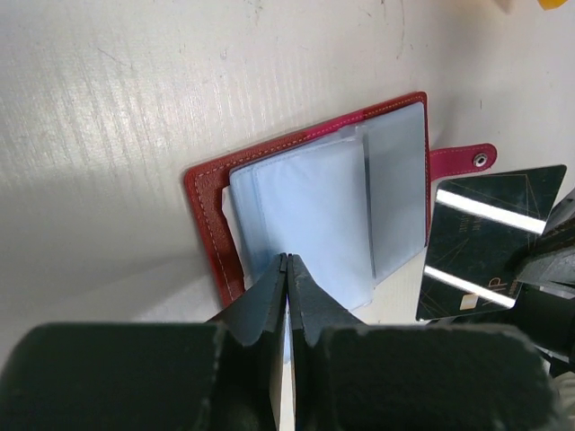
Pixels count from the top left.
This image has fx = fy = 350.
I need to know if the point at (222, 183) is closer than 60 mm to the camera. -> No
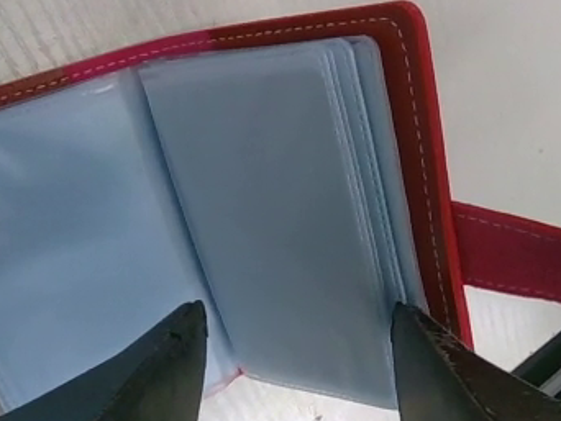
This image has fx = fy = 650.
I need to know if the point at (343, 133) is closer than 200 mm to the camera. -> Yes
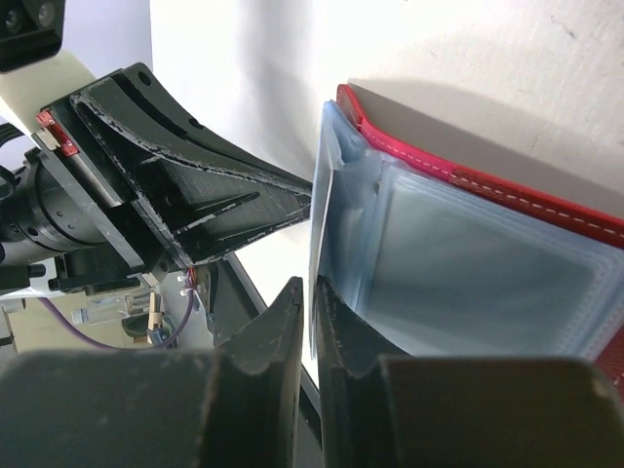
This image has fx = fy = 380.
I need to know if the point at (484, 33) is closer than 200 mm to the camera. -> Yes
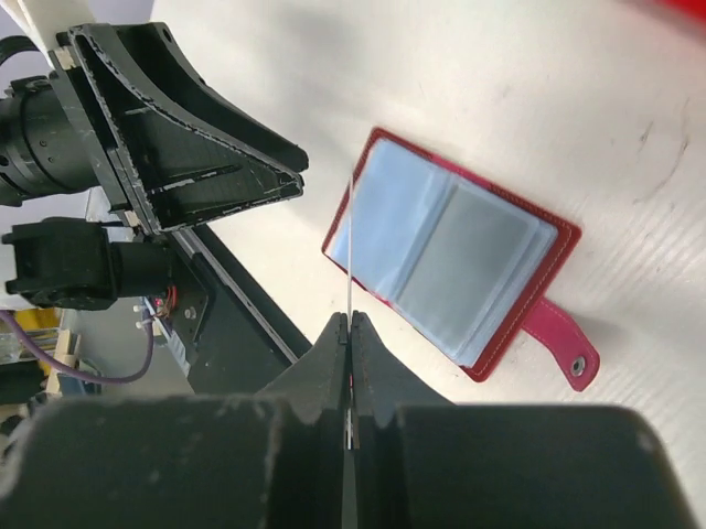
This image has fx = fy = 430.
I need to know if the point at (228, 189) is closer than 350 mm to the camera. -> Yes
